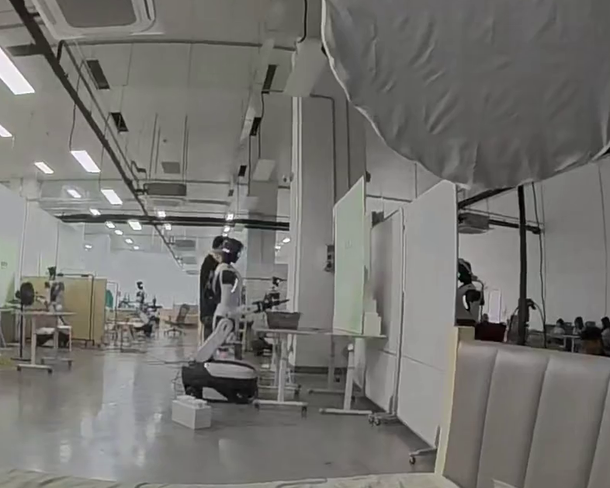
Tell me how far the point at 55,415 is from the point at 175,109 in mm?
5903

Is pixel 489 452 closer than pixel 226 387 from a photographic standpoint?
Yes

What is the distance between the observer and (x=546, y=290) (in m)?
8.086

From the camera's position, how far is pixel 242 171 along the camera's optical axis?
305.14 inches

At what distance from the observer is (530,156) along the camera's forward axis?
1093 millimetres

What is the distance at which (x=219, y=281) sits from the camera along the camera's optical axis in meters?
3.989

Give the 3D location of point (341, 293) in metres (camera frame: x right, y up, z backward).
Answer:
(0.375, -0.495, -4.522)

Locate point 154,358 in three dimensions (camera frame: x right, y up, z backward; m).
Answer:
(-2.160, -1.634, -5.921)

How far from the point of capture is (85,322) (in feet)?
20.330

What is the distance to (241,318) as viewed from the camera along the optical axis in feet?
13.092

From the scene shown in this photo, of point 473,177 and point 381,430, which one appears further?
point 381,430

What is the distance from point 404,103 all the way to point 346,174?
17.284 feet

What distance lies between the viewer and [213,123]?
770.3 centimetres

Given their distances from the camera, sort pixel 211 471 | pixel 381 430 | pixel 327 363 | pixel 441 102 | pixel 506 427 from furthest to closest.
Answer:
pixel 327 363
pixel 381 430
pixel 211 471
pixel 441 102
pixel 506 427

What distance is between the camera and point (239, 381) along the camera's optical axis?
12.475 feet

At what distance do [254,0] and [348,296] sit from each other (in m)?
4.078

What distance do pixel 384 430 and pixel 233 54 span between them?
18.782 ft

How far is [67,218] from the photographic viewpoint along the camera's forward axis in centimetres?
673.3

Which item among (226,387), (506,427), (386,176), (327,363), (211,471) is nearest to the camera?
(506,427)

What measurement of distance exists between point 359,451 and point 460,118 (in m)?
2.253

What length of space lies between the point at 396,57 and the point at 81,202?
7380 mm

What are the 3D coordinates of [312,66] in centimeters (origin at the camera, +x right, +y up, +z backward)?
(13.9, 188.2, -451.8)

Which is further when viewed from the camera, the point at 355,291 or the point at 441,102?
the point at 355,291
